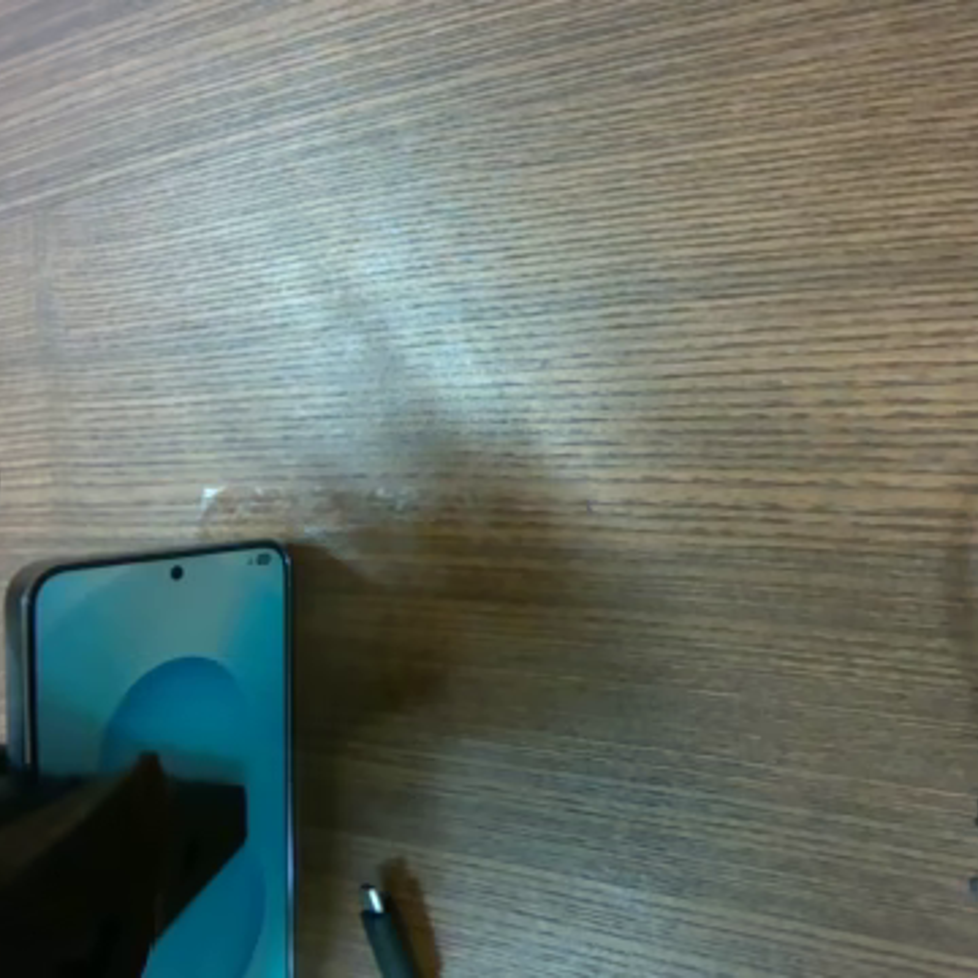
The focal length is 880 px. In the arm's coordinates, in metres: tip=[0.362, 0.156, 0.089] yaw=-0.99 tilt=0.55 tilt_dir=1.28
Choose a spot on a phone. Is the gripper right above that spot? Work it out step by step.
Phone: at (153, 661)
Going straight down, the gripper lands at: (772, 642)
Error right in the image ~ -0.127 m
Error up in the image ~ -0.006 m
Image right, in the arm's axes = (cos(yaw), sin(yaw)) = (cos(-0.99), sin(-0.99)) = (0.549, -0.836)
Image up, in the arm's axes = (-sin(yaw), cos(yaw)) = (0.836, 0.549)
Move = error right * image right + error up * image up = -0.127 * (0.549, -0.836) + (-0.006) * (0.836, 0.549) = (-0.075, 0.103) m
New position = tip + move = (0.362, 0.156) + (-0.075, 0.103) = (0.287, 0.259) m
Distance to move = sqrt((-0.075)**2 + 0.103**2) = 0.127 m
Lined up (within 0.02 m)? 0.127 >= 0.02, so no
